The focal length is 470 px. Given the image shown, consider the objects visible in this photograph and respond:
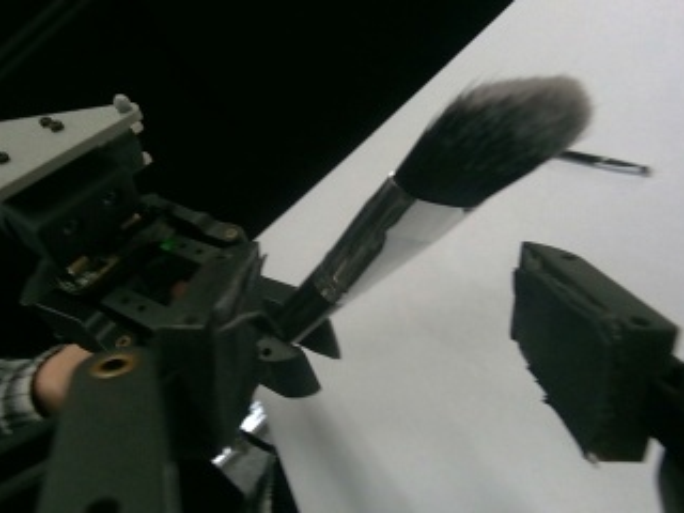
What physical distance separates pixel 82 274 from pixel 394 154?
1.131ft

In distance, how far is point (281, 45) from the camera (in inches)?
40.30

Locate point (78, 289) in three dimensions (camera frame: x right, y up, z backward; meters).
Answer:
(-0.102, -0.013, -0.179)

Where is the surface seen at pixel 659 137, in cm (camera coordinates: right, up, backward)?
(19.1, 7.1, -27.7)

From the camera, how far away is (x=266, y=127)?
1084 millimetres

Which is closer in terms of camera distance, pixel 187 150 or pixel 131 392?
pixel 131 392

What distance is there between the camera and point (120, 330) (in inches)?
6.99

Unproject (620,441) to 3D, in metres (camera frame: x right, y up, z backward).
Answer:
(0.046, -0.031, -0.076)

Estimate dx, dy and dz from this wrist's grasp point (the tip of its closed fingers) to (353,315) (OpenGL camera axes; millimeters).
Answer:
(-1, -35, -231)

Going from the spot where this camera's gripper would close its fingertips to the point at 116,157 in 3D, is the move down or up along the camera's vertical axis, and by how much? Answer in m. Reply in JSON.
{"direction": "up", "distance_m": 0.046}

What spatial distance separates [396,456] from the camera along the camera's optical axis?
244mm

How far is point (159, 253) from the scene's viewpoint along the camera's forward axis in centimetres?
19.5

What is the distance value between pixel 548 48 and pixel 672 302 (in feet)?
1.012

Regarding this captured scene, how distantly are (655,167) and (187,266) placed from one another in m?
0.260

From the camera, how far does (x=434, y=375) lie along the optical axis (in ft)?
0.867

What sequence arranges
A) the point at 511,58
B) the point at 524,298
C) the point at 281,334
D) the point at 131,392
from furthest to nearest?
the point at 511,58, the point at 281,334, the point at 524,298, the point at 131,392

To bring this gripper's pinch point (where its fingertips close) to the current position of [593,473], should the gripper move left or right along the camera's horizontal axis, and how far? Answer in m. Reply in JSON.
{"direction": "right", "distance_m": 0.091}

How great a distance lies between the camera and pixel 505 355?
244 millimetres

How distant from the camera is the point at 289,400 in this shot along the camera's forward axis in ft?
1.067

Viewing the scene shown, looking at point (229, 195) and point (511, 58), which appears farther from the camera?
point (229, 195)

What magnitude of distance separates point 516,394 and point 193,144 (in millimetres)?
973

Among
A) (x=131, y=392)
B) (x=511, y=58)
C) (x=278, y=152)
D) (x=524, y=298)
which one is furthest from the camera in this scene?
(x=278, y=152)

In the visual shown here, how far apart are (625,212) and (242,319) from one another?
0.819 ft

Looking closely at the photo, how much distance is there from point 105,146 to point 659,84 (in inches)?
13.27

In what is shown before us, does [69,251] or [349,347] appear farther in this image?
[349,347]

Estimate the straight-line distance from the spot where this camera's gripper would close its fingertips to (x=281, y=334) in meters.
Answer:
0.045

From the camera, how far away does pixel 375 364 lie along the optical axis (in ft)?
0.977
